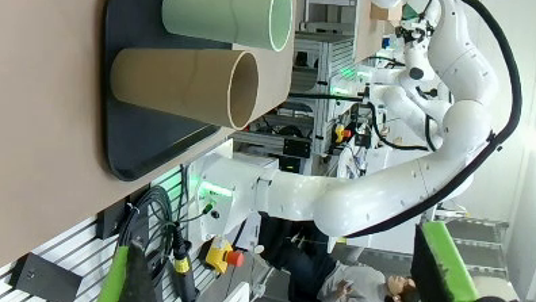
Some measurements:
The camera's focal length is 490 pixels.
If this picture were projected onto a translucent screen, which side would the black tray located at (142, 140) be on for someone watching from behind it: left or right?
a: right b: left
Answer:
a
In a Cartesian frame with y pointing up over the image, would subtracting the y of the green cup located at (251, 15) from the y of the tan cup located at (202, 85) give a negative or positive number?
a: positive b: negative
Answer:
b
